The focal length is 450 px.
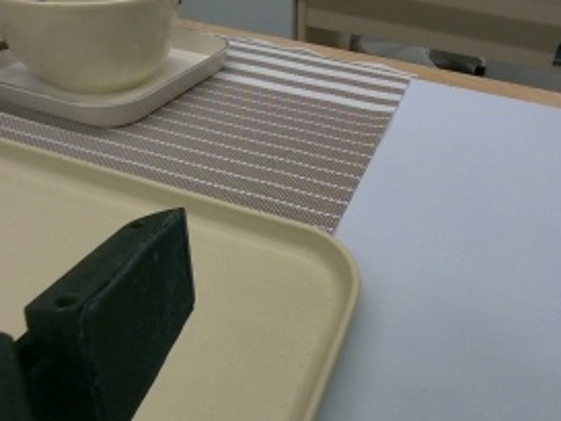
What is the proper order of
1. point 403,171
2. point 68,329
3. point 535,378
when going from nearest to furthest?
point 68,329
point 535,378
point 403,171

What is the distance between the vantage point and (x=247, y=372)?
156 mm

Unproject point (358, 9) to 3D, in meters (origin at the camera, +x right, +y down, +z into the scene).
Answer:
(0.243, -0.626, 1.350)

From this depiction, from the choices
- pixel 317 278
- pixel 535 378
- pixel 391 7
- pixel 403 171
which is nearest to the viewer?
pixel 535 378

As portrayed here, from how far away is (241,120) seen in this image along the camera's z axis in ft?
0.99

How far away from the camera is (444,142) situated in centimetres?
28.4

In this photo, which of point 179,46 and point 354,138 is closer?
point 354,138

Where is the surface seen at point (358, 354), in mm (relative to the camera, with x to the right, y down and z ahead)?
(29, 53, 163)

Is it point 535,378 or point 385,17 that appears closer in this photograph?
point 535,378

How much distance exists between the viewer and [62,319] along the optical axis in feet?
0.21

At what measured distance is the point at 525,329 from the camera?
16.9cm

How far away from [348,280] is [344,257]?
0.01m

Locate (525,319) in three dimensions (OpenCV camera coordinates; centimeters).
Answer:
(10.1, 4.5, 17.3)

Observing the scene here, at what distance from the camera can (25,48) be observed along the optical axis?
0.29 m

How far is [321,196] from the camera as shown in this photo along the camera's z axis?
0.780 ft

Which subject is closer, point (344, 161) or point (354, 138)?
point (344, 161)

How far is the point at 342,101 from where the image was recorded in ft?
1.08

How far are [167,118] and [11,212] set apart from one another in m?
0.11

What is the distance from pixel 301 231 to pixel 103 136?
15.3 cm

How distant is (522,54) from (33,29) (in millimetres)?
1306

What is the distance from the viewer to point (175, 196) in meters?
0.22

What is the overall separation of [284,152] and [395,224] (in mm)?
86

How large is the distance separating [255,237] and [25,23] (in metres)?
0.19
